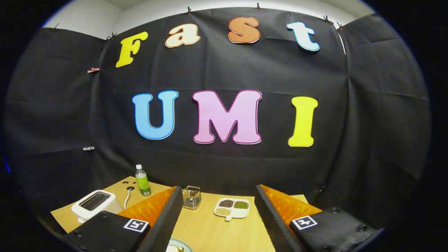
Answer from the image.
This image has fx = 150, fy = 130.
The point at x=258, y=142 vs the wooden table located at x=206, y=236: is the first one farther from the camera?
Yep.
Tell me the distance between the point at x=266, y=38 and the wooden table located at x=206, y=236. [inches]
45.0 in.
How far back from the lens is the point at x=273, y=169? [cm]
75.9 cm.
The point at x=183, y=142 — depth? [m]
0.802 m.
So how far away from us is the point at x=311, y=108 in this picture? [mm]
705 mm.
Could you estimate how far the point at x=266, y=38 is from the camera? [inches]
27.3 in.
